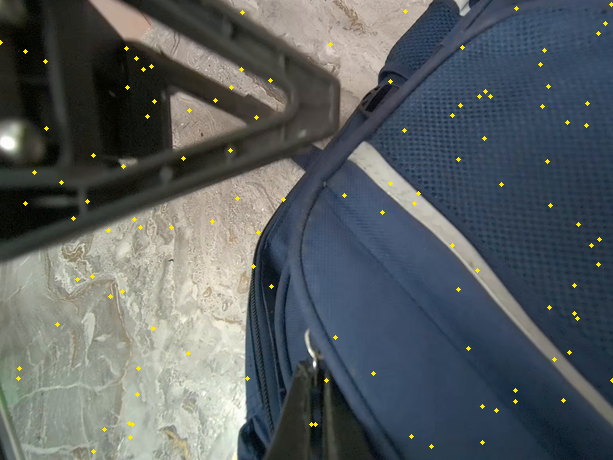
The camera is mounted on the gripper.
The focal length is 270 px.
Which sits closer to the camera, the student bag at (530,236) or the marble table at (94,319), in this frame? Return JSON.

{"answer": "student bag"}

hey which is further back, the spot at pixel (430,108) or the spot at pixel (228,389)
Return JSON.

{"answer": "spot at pixel (228,389)"}

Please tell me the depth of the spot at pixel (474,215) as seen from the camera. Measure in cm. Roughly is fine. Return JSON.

{"answer_cm": 8}

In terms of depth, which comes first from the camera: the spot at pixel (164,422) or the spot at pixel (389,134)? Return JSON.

{"answer": "spot at pixel (389,134)"}

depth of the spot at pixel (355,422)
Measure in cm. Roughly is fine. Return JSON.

{"answer_cm": 7}

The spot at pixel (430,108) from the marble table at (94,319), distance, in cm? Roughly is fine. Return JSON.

{"answer_cm": 31}

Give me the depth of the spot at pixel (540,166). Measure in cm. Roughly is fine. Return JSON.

{"answer_cm": 8}

